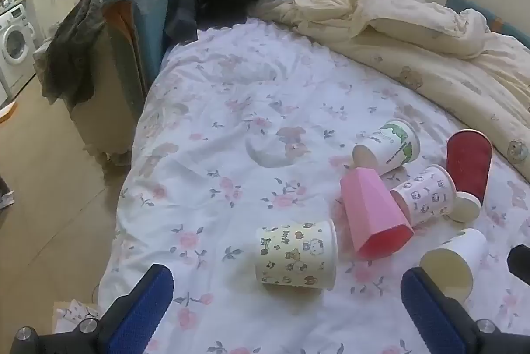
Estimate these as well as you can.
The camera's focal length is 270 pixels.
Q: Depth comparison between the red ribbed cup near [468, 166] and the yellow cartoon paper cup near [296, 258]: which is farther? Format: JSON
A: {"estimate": "red ribbed cup"}
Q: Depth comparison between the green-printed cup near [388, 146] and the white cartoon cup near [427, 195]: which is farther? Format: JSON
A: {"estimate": "green-printed cup"}
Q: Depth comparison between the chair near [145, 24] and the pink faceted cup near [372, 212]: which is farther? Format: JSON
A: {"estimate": "chair"}
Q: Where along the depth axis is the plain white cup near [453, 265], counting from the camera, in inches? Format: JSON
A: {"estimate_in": 9.2}
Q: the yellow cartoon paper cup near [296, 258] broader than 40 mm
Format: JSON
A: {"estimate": true}
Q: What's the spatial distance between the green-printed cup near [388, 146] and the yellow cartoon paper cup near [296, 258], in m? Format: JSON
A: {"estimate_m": 0.203}
